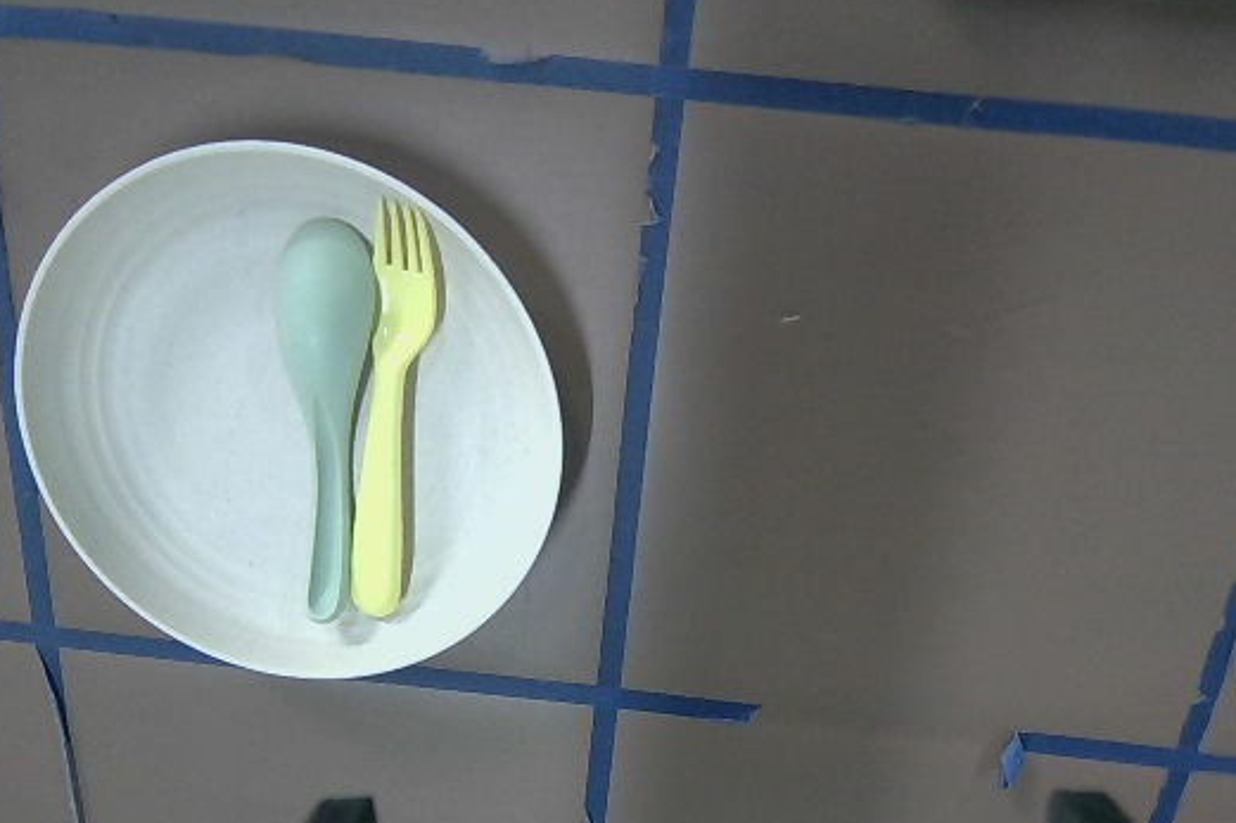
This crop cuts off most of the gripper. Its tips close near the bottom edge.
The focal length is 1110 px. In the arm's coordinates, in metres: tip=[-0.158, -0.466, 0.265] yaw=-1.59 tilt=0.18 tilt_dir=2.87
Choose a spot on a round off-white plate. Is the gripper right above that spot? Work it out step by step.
Round off-white plate: at (160, 463)
Going straight down, the gripper lands at: (707, 383)
Offset right in the image ~ -0.211 m
Offset up in the image ~ -0.028 m
Image right, in the arm's axes = (cos(yaw), sin(yaw)) = (cos(-1.59), sin(-1.59)) = (-0.019, -1.000)
Image up, in the arm's axes = (-sin(yaw), cos(yaw)) = (1.000, -0.019)
Move = offset right * image right + offset up * image up = -0.211 * (-0.019, -1.000) + (-0.028) * (1.000, -0.019) = (-0.024, 0.212) m
Goal = tip + move = (-0.158, -0.466) + (-0.024, 0.212) = (-0.182, -0.254) m
Length of the move = sqrt((-0.024)**2 + 0.212**2) = 0.213 m
Lined up (within 0.02 m)? 0.213 >= 0.02, so no
